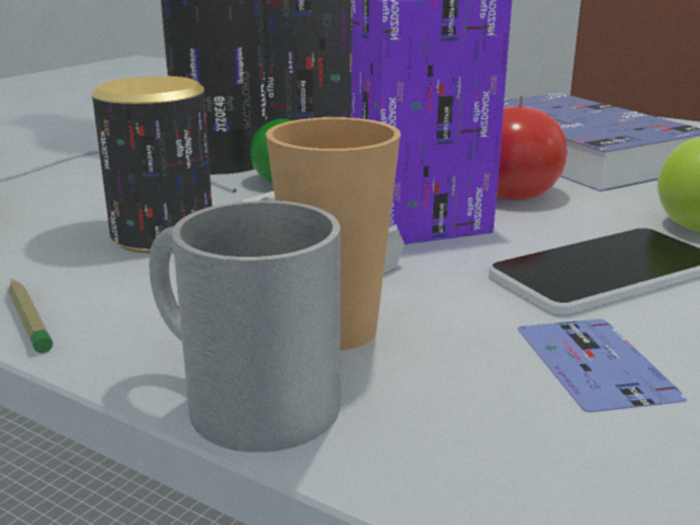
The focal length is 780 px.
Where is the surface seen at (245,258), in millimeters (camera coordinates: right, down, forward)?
(-41, -1, 305)

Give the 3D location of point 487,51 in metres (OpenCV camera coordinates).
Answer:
(0.092, -0.141, 0.524)

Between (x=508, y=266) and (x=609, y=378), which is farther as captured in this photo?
(x=508, y=266)

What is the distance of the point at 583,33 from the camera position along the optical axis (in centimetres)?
154.3

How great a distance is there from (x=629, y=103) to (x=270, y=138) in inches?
51.61

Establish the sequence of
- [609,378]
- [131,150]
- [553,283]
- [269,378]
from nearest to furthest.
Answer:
[269,378] < [609,378] < [553,283] < [131,150]

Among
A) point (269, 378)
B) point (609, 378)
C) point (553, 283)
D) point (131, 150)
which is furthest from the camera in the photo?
point (131, 150)

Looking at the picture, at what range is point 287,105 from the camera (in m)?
0.790

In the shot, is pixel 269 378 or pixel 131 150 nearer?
pixel 269 378

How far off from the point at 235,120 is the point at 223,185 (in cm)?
6.6

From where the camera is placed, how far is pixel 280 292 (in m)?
0.312

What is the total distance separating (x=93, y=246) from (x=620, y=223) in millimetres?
392

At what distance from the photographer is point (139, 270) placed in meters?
0.517

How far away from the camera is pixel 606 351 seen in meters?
0.419

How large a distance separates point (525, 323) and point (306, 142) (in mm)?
161

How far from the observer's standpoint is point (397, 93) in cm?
51.4

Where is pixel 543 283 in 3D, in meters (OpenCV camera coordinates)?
(0.118, 0.013, 0.480)

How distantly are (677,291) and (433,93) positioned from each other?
0.201m

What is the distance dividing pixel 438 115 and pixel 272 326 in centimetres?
26.3

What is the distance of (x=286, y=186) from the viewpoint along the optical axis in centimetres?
38.6

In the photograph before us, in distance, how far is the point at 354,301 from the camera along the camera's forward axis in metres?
0.409

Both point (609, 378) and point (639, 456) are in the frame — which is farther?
point (609, 378)

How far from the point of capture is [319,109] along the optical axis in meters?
0.790
